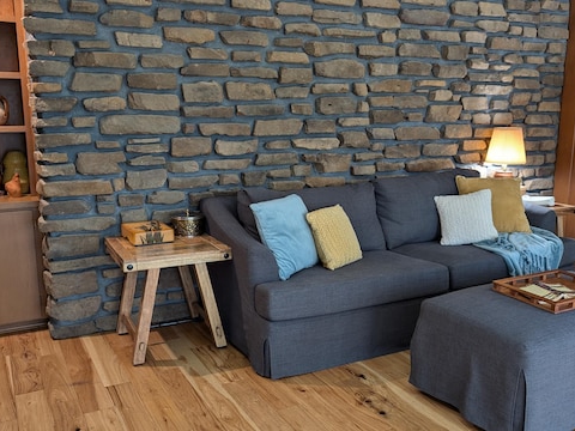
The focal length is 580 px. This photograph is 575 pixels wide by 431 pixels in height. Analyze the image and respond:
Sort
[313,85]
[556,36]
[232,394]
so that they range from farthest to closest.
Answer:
[556,36] > [313,85] > [232,394]

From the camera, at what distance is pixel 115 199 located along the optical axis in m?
3.29

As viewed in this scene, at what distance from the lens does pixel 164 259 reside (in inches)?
111

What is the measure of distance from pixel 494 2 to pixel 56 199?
338cm

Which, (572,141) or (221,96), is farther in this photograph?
(572,141)

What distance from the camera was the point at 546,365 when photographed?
84.3 inches

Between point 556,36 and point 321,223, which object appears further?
point 556,36

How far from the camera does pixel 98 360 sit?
300 cm

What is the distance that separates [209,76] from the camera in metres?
3.39

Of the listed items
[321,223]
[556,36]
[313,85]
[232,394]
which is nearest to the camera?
[232,394]

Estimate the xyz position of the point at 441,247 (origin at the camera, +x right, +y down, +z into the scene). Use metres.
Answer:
(0.94, 0.19, 3.53)

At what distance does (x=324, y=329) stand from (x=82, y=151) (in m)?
1.61

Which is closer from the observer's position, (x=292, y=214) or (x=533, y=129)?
(x=292, y=214)

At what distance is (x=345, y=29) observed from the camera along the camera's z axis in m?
3.78

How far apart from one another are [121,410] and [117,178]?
4.29ft

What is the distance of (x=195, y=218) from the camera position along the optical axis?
10.8 feet

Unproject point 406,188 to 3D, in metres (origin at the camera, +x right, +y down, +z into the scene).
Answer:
(0.77, -0.17, 3.73)

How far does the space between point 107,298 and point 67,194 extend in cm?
63

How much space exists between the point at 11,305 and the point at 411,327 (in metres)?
2.21

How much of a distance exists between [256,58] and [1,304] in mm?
2018

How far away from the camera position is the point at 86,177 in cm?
321

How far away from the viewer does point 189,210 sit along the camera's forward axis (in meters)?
3.48

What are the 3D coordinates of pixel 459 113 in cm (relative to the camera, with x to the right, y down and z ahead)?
(129, -77, 434)
